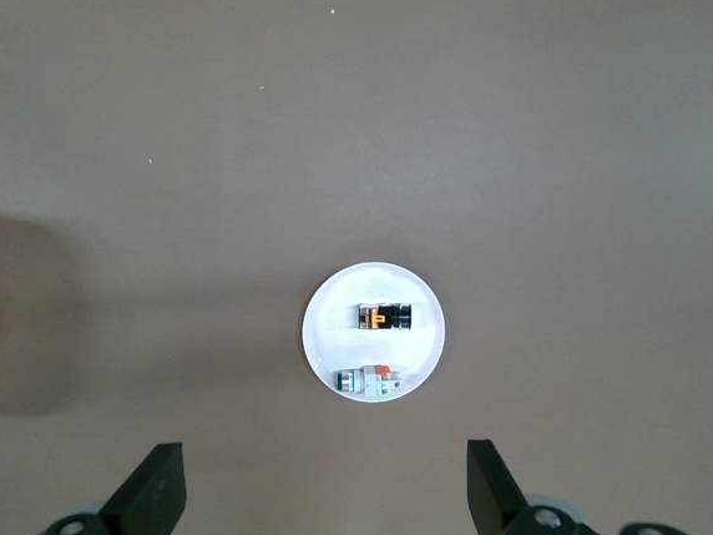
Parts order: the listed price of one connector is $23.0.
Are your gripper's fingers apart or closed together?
Apart

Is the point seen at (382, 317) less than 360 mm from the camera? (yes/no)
No.

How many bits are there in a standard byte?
Eight bits

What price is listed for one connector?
$23.0

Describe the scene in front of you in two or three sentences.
A round white plate sits on a plain grey-brown surface, holding two small parts that look like connectors: one black and orange, the other pale grey with an orange-red piece. Two dark gripper fingers reach in from the bottom edge, and a soft shadow falls on the left.

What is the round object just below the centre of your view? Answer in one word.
Plate

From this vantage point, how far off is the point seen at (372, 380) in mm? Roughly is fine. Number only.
619

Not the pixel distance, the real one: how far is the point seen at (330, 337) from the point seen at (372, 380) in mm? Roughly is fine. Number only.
78

